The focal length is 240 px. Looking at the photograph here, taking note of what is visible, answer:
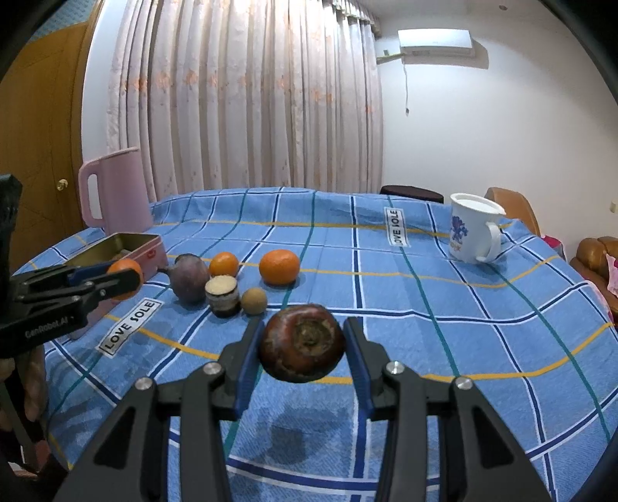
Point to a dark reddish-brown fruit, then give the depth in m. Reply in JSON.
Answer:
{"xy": [302, 348], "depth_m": 0.096}

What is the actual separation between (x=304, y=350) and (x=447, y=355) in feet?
0.452

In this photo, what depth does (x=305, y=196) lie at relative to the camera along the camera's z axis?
458 millimetres

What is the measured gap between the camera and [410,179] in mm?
2276

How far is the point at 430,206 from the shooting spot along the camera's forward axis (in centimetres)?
40.7

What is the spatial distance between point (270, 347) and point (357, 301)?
155mm

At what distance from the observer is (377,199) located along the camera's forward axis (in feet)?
1.436

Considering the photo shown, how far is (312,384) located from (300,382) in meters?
0.063

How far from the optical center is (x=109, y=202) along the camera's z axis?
1.322 ft

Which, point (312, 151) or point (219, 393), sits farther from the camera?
point (312, 151)

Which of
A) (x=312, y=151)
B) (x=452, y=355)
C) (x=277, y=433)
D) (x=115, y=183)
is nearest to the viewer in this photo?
(x=277, y=433)

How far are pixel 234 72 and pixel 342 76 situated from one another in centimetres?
110.0

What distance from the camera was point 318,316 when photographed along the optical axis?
105 millimetres

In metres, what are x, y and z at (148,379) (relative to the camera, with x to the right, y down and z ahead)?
(-0.053, 0.040, 0.062)

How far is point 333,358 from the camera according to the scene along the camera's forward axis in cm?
9.9

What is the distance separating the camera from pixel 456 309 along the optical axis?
8.37 inches

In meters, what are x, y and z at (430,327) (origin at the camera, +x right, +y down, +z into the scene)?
(0.120, 0.059, 0.191)

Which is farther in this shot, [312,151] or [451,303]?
[312,151]
